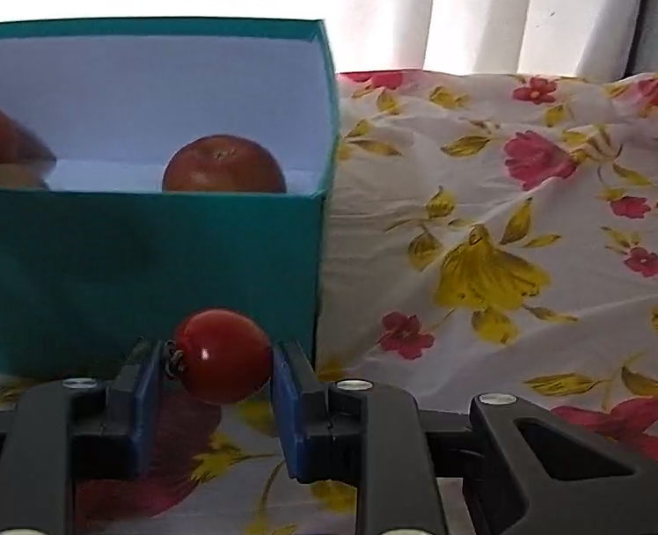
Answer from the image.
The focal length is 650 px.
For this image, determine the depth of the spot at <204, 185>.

34.8 centimetres.

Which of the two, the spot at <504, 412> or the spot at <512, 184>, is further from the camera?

The spot at <512, 184>.

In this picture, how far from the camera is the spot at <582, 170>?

47.6 centimetres.

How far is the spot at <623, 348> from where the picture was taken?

33.2 centimetres.

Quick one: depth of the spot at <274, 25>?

38.7 centimetres.

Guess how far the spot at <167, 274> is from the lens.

24.7 centimetres.

